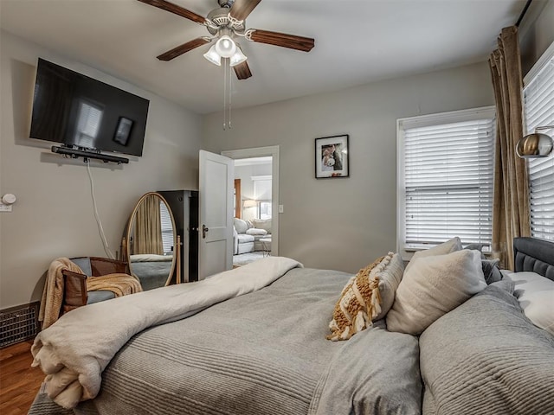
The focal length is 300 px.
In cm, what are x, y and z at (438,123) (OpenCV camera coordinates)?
(175, -91, 323)

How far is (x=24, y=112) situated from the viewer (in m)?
2.68

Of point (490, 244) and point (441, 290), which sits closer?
point (441, 290)

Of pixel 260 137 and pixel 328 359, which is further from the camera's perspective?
pixel 260 137

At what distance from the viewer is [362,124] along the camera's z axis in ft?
11.9

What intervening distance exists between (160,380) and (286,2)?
2418mm

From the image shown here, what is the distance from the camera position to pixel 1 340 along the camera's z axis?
8.23 ft

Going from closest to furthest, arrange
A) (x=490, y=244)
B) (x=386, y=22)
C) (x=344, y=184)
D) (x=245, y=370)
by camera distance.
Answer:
(x=245, y=370) → (x=386, y=22) → (x=490, y=244) → (x=344, y=184)

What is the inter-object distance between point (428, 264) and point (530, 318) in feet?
1.17

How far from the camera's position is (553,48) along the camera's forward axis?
1.83 metres

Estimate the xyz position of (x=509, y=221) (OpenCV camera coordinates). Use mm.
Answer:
(1940, 119, 2492)

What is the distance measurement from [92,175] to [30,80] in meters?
0.99

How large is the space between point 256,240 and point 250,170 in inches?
99.3

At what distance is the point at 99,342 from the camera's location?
1.13m

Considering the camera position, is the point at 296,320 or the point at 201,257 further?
the point at 201,257

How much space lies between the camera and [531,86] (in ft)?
7.45

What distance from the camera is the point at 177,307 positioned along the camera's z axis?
4.70 ft

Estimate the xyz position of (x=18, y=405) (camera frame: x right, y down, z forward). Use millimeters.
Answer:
(-1519, 1168, 1756)

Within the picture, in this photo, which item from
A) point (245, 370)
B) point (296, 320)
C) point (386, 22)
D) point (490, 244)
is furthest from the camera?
point (490, 244)

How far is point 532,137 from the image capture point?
1438 millimetres

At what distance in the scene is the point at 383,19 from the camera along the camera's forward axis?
237 cm

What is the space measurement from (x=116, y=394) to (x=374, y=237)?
2.98 metres

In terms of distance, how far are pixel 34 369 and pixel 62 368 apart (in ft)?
4.98
